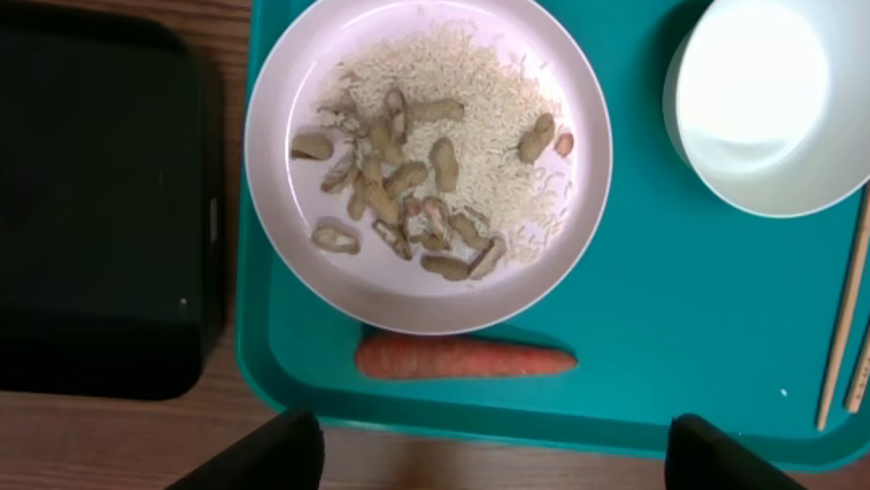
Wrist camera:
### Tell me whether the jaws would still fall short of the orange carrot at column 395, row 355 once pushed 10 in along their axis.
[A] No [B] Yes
A

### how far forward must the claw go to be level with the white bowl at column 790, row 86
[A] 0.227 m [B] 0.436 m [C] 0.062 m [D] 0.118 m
A

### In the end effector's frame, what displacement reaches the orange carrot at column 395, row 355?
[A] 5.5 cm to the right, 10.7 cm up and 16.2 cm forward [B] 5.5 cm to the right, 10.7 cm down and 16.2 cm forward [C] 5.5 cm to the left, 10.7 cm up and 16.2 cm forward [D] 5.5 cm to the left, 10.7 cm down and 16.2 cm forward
D

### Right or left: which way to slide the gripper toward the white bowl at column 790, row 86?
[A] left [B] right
B

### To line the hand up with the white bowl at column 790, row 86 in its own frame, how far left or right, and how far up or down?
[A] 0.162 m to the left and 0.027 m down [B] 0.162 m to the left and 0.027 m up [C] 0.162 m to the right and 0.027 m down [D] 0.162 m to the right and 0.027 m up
D

